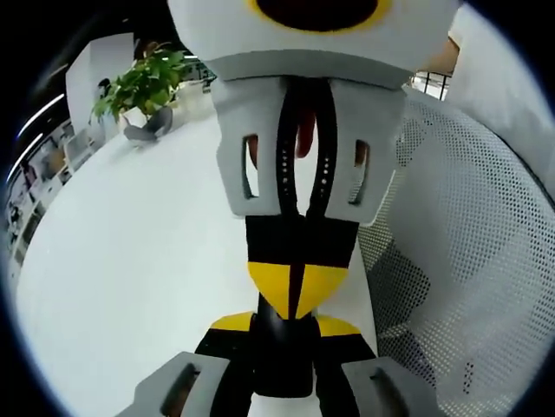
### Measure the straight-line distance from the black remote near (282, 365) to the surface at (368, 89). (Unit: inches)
6 inches

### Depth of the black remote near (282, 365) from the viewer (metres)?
0.09 metres

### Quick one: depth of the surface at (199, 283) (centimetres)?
14 centimetres

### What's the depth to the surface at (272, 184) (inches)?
3 inches

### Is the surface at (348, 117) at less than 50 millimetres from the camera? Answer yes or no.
no

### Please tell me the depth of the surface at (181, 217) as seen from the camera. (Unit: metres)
0.19 metres

